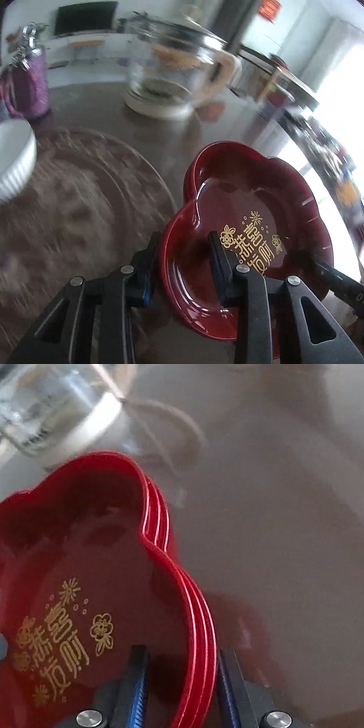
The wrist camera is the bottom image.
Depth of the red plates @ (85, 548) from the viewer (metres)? about 0.187 meters
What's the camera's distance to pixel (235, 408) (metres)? about 0.285 meters
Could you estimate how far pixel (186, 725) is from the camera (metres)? about 0.091 meters
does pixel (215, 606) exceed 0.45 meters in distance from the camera no
